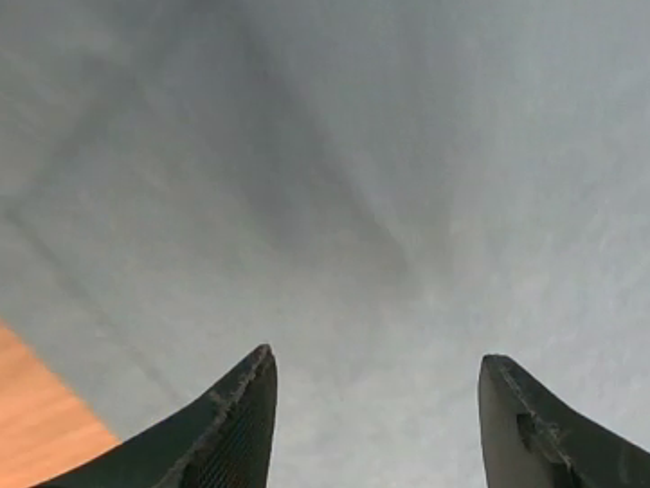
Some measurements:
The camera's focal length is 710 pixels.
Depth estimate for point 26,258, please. It's roughly 17.3 centimeters from the lens.
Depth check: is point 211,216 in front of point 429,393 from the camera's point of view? Yes
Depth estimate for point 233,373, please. It's roughly 13.1 centimeters from the lens.
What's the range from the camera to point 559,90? Roughly 14.4 centimeters.
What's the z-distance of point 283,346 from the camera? Around 18.7 centimeters.
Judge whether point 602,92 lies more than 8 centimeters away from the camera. Yes
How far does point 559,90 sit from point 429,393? roughly 9.2 centimeters
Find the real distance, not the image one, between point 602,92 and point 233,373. 9.3 centimeters or so.
